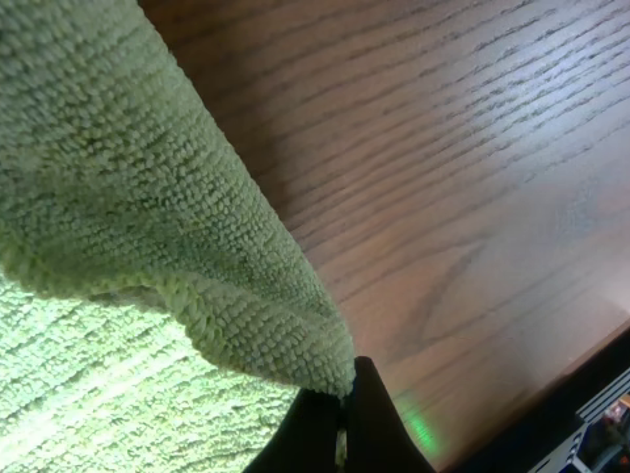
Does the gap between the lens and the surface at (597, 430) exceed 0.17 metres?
Yes
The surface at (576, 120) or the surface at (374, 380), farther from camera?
surface at (576, 120)
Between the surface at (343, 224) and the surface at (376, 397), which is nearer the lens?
surface at (376, 397)
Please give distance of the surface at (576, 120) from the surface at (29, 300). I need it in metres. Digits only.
0.183
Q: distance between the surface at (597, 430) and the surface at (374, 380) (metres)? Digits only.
0.289
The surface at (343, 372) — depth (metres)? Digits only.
0.082
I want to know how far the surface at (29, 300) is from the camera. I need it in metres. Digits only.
0.088
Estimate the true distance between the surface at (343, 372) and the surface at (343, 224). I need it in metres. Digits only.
0.055
